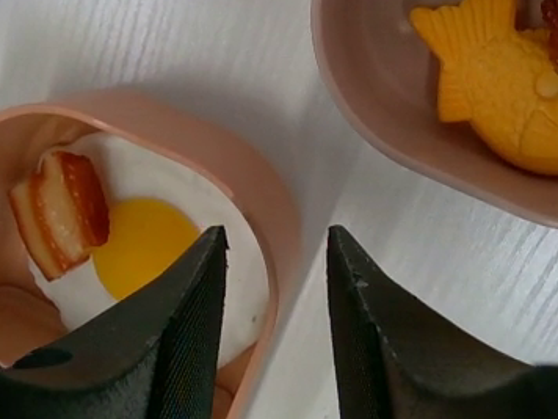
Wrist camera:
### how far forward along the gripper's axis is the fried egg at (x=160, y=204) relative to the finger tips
3.0 centimeters

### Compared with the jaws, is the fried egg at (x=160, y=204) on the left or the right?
Left

